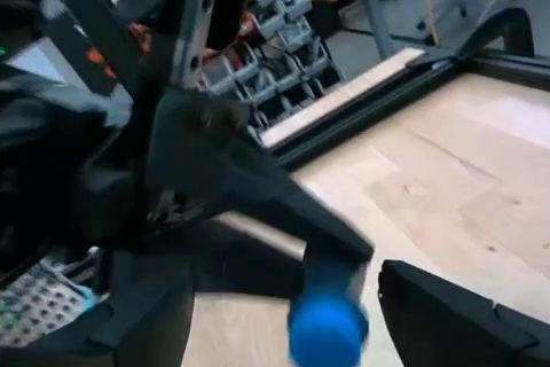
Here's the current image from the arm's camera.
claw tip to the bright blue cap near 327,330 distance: 3 cm
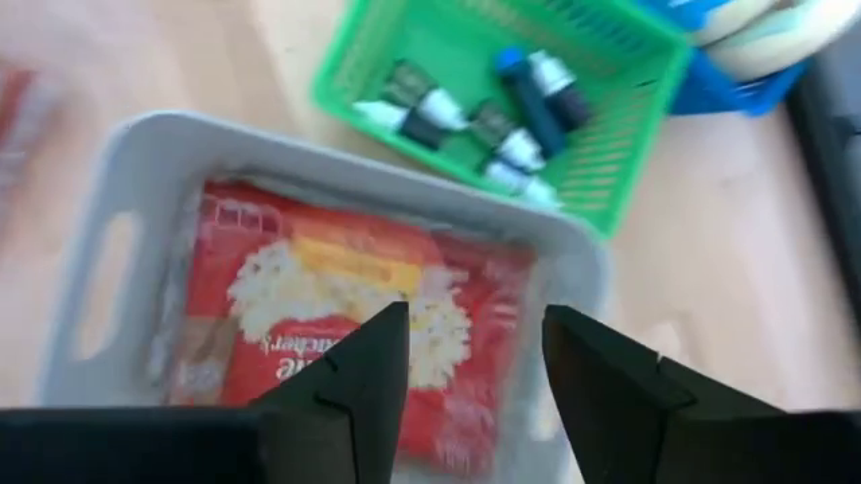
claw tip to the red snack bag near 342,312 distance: 12 cm
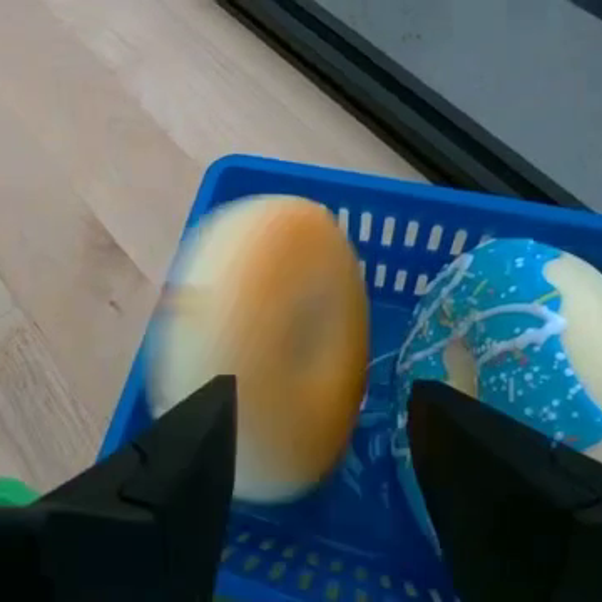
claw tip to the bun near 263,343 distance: 2 cm
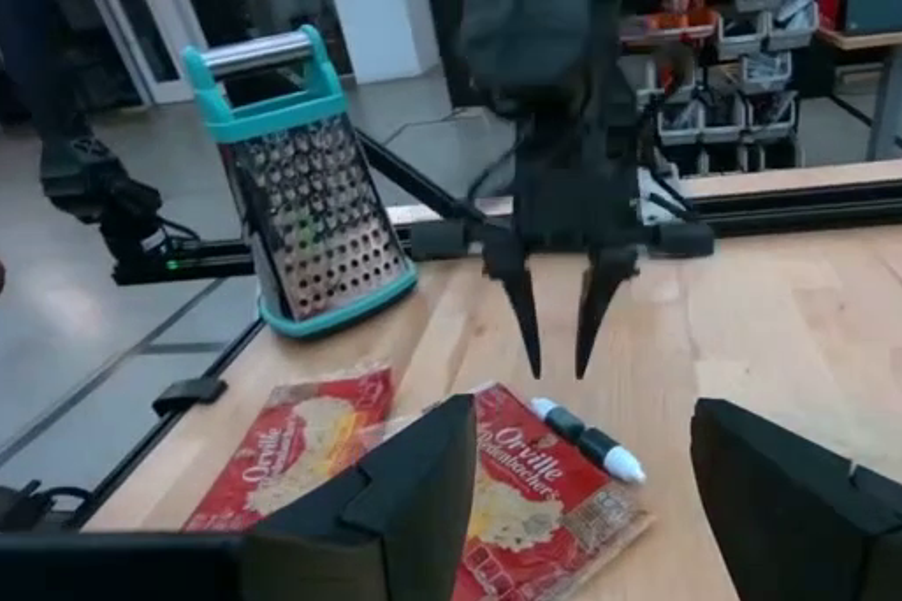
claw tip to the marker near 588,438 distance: 26 cm
